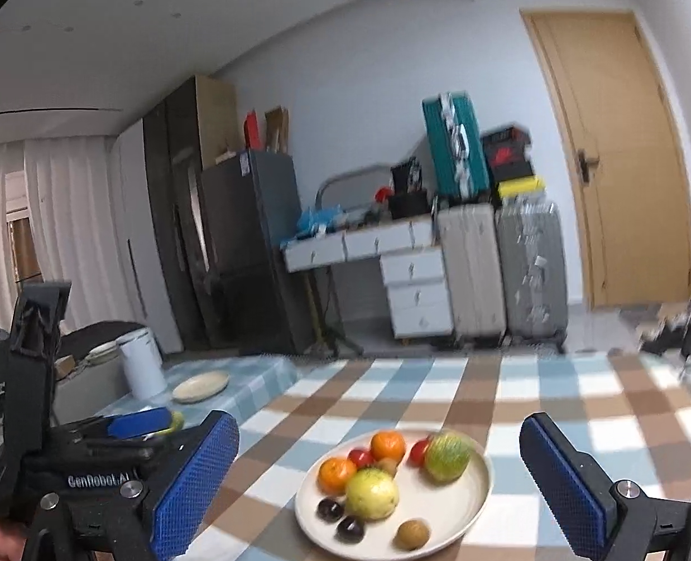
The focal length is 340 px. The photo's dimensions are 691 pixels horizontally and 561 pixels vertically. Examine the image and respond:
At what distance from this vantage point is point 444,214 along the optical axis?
1776mm

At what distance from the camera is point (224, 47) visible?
2.395 m

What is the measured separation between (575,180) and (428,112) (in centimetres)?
109.1

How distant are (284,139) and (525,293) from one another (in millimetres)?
2127

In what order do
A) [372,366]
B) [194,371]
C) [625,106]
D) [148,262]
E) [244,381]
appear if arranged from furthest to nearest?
[148,262], [625,106], [194,371], [244,381], [372,366]

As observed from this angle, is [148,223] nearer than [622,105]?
No

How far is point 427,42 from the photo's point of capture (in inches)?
80.63

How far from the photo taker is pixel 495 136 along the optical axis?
1752 millimetres

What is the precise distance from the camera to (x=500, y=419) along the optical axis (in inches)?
15.50

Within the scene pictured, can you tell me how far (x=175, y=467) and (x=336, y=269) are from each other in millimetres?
2538

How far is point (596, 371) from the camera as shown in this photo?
430 mm

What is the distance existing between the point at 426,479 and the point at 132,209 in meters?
3.617

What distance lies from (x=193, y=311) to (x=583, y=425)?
301.9cm

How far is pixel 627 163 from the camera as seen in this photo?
5.402 feet

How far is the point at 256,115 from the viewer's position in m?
2.483

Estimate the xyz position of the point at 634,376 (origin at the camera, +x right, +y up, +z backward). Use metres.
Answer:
(0.445, -0.134, -0.372)

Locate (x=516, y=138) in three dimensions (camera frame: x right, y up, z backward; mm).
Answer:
(954, 853, -1682)

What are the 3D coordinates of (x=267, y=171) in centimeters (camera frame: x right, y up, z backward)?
(-55.9, 78.1, -231.4)

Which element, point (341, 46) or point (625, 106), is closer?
point (625, 106)

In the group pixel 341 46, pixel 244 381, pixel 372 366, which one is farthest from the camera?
pixel 341 46

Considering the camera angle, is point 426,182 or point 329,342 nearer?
point 426,182

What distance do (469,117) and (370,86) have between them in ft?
3.195

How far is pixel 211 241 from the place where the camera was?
2507 millimetres
